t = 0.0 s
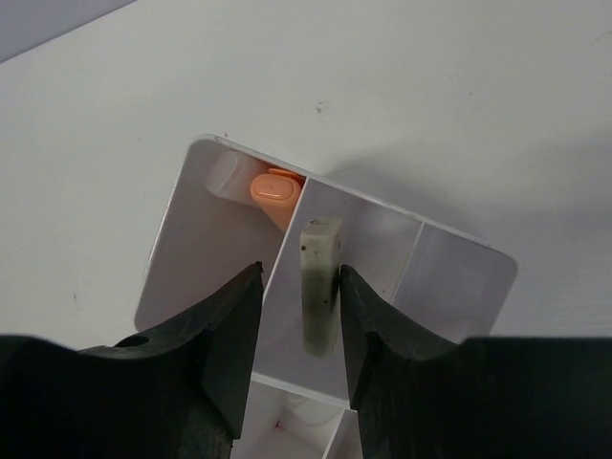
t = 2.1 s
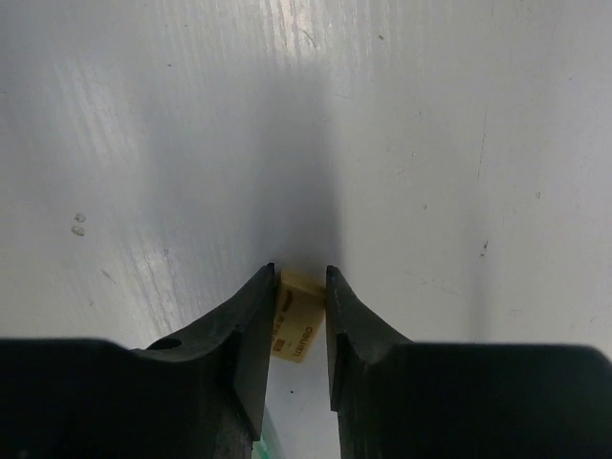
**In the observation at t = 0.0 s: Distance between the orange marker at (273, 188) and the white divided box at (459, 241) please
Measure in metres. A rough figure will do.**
0.09 m

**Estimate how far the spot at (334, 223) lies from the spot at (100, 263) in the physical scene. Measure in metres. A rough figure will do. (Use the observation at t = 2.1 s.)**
0.09 m

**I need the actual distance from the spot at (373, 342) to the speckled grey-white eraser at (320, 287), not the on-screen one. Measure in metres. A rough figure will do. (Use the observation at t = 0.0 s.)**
0.06 m

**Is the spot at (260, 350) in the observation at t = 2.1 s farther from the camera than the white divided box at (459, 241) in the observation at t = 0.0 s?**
no

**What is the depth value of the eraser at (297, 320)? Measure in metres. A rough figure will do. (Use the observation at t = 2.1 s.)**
0.14 m

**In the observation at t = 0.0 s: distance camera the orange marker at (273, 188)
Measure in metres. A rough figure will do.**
0.16 m

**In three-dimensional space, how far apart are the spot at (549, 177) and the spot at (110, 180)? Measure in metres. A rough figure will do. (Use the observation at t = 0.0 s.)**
0.36 m

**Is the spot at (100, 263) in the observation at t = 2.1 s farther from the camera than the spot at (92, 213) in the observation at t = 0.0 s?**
no

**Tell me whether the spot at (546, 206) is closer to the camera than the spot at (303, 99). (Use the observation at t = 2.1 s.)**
no

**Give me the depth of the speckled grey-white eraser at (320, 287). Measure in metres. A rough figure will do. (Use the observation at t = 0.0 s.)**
0.13 m

